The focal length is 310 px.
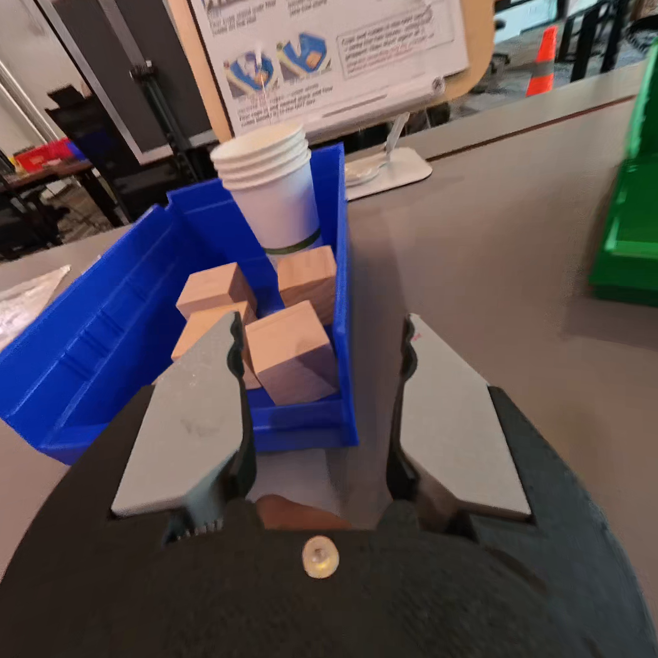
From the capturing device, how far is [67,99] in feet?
9.818

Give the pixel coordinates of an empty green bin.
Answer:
(654, 219)

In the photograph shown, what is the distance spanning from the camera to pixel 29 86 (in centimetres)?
492.6

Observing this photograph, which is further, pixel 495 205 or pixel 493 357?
pixel 495 205

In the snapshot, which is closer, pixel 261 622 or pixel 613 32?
pixel 261 622

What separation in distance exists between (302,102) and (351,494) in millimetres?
420

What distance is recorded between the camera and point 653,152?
13.88 inches

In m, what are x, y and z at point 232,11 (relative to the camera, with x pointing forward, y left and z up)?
(0.351, 0.105, 0.344)

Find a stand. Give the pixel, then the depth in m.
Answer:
[334,31], 0.359 m

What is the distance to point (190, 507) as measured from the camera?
6.0 cm

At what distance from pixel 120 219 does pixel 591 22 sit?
375.4 cm

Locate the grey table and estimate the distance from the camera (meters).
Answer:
(494, 250), 0.305 meters

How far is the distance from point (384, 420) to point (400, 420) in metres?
0.133

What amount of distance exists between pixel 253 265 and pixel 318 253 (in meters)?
0.147

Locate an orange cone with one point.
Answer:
(542, 66)

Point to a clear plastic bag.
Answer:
(2, 319)

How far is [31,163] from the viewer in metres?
2.199

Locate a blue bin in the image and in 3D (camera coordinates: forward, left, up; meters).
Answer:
[114, 351], at (0.243, 0.170, -0.018)

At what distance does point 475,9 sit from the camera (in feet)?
1.177

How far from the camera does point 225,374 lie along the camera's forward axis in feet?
0.303

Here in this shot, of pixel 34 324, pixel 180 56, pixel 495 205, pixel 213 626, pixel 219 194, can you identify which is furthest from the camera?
pixel 180 56

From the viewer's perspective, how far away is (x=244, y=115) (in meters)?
0.383

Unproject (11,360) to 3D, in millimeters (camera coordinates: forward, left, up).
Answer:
(181, 189, -19)
